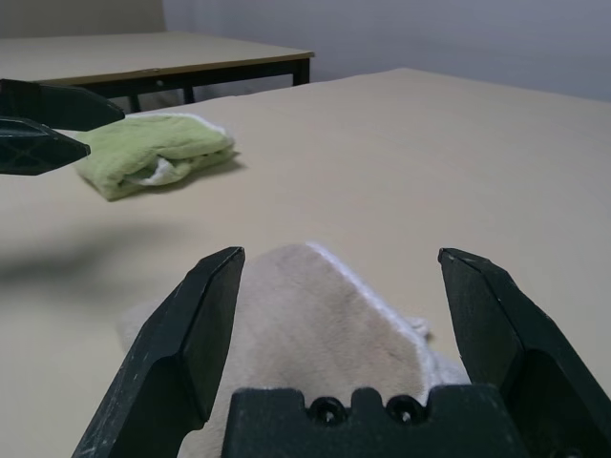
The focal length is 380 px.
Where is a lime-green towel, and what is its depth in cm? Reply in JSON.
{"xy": [140, 152], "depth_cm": 38.6}
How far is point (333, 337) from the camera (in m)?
0.191
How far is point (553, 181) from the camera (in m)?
0.460
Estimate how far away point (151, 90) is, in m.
1.142
